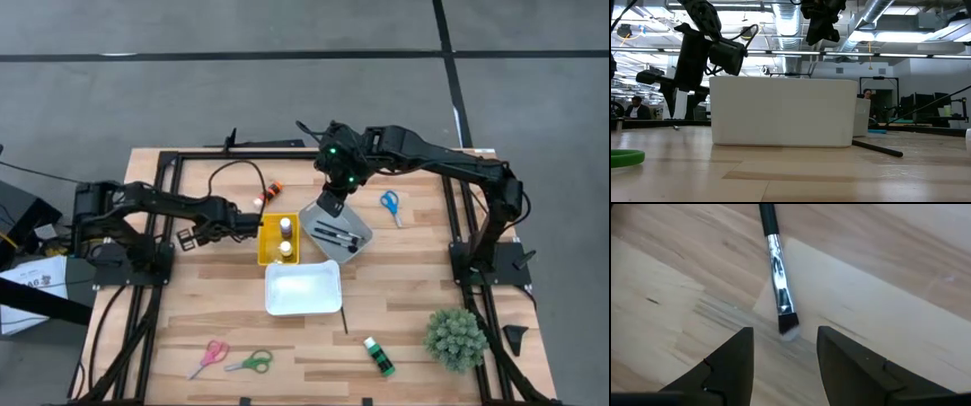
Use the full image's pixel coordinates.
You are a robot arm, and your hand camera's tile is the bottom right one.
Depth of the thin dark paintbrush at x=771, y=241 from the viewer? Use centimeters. 13.8
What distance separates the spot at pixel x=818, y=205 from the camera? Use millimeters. 139
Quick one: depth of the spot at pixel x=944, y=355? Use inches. 5.3
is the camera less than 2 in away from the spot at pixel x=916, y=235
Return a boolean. false
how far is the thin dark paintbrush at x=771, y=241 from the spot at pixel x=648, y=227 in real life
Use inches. 2.9
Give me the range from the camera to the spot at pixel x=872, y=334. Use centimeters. 13.7
